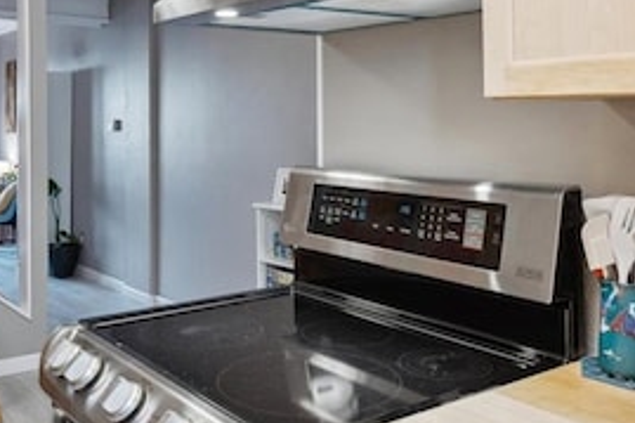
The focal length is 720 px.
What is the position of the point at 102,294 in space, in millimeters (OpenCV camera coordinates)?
(-1653, 617, 5502)

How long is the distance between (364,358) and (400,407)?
266 mm

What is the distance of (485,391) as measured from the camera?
1177mm

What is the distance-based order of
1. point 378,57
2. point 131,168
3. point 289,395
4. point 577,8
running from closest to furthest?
point 577,8 → point 289,395 → point 378,57 → point 131,168

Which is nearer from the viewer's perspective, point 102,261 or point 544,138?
point 544,138

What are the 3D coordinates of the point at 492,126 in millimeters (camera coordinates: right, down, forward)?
(352, -178, 1493)

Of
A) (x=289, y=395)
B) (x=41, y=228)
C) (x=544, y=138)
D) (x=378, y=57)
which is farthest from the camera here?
(x=41, y=228)

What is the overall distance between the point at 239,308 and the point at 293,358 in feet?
1.14

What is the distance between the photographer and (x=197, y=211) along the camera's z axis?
4.67 meters

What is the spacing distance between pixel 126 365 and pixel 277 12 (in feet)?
2.46

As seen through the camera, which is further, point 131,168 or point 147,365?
point 131,168

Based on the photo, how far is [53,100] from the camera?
20.8 feet

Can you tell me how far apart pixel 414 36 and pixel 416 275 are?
54cm

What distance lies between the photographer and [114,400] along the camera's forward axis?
122 cm

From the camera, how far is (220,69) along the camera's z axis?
14.3 feet

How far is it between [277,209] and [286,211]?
161 centimetres

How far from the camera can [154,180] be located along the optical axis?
5.02 m

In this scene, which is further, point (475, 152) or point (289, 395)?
point (475, 152)

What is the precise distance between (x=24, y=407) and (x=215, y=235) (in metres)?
1.58

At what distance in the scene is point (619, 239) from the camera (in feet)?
3.94

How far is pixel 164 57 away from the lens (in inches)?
193

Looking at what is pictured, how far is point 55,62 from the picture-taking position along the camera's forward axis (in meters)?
6.19

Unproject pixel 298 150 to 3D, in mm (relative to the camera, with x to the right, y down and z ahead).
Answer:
(-112, -343, 3918)
